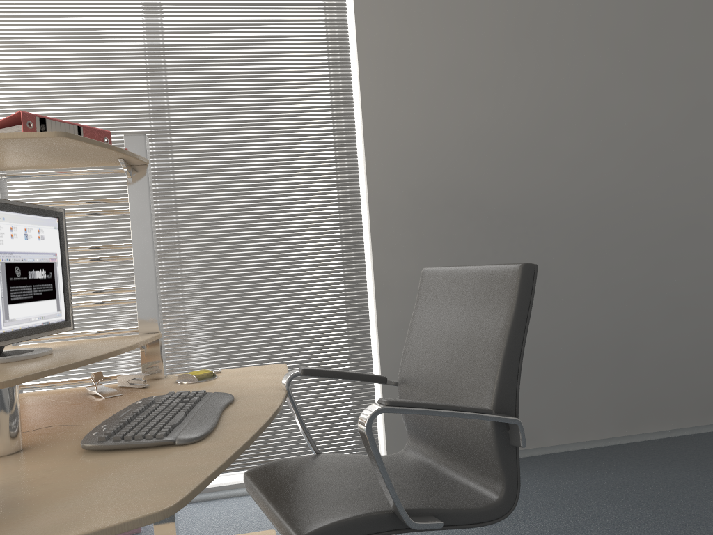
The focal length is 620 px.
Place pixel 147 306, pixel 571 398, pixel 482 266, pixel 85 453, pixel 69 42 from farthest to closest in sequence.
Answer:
pixel 571 398, pixel 69 42, pixel 147 306, pixel 482 266, pixel 85 453

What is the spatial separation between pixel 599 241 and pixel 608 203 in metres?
0.21

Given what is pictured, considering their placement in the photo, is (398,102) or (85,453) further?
(398,102)

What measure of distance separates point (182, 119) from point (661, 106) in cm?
257

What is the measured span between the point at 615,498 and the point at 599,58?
2238mm

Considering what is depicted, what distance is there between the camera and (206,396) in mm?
1647

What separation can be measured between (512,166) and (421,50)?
76cm

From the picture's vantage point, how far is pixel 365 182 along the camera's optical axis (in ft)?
10.3

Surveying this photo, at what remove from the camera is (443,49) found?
318cm

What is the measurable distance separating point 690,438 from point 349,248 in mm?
2104

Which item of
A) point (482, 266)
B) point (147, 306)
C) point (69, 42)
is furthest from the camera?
point (69, 42)

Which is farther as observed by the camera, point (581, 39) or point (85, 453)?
point (581, 39)

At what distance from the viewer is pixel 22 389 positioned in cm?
205

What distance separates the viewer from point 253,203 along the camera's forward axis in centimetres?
308

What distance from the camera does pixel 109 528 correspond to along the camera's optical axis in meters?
0.87

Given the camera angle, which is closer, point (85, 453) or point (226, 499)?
point (85, 453)

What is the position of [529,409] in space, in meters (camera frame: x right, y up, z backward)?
(0.91, -0.75, -3.25)

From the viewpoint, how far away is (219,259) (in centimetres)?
304

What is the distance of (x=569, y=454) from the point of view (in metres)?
3.21

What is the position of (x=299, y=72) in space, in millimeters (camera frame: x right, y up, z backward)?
(-286, 981, -3114)

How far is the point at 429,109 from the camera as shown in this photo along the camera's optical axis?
10.4ft

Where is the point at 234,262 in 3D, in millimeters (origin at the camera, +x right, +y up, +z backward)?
(-605, 26, -3056)

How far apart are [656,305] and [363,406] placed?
5.58 ft
